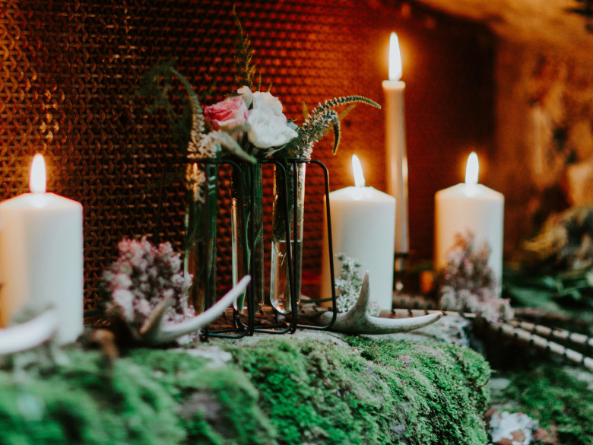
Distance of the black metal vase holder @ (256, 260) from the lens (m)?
About 0.917 metres.
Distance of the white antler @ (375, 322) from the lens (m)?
About 0.934 metres.
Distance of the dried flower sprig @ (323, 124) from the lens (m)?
About 0.931 metres.
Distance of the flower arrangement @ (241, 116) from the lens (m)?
About 0.883 metres.
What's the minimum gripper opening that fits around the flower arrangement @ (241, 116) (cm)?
19.5 centimetres
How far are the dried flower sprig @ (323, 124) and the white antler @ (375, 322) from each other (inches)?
I get 6.8 inches.
